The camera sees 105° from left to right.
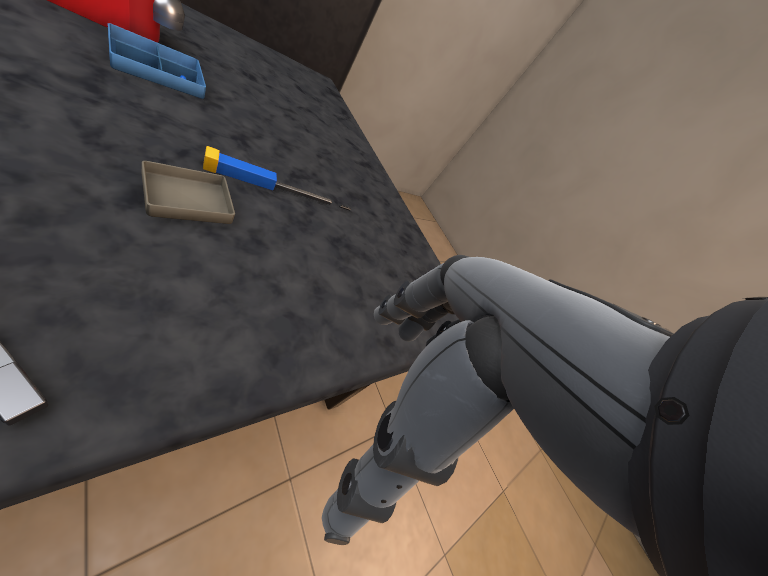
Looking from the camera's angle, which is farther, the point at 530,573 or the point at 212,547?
the point at 530,573

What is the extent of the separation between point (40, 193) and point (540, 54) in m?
2.869

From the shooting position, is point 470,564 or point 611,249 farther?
point 611,249

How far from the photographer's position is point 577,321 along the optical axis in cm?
6.5

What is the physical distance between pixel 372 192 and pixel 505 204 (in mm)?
1871

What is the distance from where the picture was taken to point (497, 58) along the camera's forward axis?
2.053 metres

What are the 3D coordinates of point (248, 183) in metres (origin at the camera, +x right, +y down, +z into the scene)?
(-0.280, -0.216, 0.603)

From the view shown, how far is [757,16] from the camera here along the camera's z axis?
56.17 inches

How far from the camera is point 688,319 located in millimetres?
1642

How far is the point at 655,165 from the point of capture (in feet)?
5.632

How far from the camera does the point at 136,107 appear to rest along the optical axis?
21.73 inches

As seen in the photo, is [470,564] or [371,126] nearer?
[470,564]

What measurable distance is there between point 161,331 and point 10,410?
0.434 ft

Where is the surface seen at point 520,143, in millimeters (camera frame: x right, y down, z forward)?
(1066, -1128, 2279)

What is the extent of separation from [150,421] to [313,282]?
0.305 m

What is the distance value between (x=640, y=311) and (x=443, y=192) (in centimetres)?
179.5

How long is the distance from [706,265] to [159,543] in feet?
8.562

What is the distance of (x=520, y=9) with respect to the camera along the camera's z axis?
1.830m

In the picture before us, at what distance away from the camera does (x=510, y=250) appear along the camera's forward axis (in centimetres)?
237.1

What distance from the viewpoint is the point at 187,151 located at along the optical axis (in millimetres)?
560

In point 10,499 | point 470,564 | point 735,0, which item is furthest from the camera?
point 735,0

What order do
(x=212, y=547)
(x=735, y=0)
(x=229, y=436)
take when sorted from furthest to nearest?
(x=735, y=0) → (x=229, y=436) → (x=212, y=547)

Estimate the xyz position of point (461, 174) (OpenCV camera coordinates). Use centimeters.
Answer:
(71.1, -104.1, 267.7)
